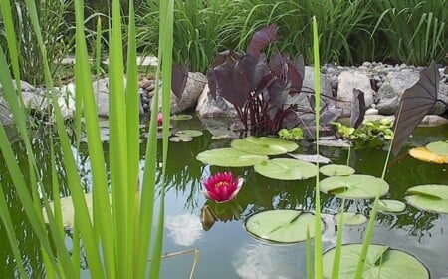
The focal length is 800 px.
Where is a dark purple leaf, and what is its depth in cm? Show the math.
Position in the image: (415, 106)
Opposite edges: (392, 152), (436, 64)
Apparent size = √((436 − 392)² + (152 − 64)²) = 98 px
Real size ≈ 39.5 cm
Depth = focal length × real size ÷ apparent size = 800 × 39.5 ÷ 98 = 322.4 cm
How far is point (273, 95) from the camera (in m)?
4.54
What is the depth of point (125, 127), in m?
2.31
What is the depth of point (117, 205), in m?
2.30
